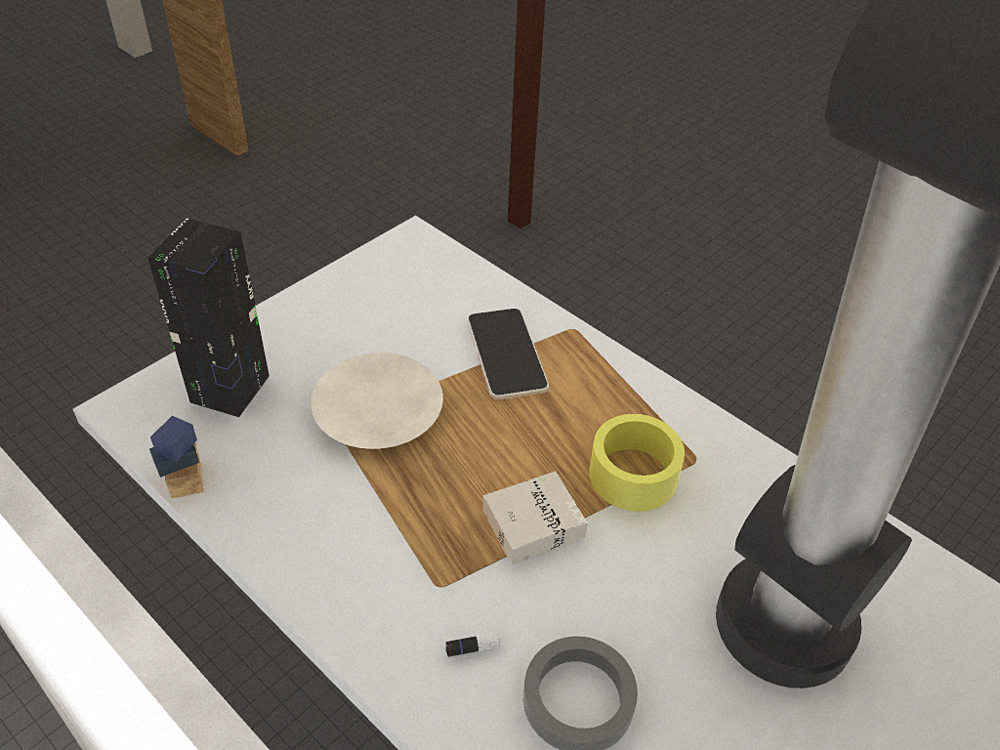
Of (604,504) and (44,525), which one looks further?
(604,504)

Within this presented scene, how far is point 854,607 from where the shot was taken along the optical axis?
2.608ft

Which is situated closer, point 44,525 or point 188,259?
point 44,525

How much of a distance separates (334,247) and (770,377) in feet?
3.721

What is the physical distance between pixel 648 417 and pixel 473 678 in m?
0.345

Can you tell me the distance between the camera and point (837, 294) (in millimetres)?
2413

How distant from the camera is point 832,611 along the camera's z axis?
79.5 cm

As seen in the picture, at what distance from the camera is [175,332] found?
40.91 inches

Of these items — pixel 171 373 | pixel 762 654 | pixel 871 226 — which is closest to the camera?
pixel 871 226

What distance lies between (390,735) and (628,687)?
8.62 inches

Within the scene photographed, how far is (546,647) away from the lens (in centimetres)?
89.1

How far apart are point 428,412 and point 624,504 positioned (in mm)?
248

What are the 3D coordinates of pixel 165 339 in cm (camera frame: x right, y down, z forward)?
(-77.3, -8.2, 222.4)

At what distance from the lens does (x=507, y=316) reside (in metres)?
1.230

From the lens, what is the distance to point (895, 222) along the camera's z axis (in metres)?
0.512

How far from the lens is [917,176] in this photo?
48.1cm

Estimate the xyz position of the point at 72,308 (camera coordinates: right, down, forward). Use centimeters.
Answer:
(-101.6, -15.9, 228.9)
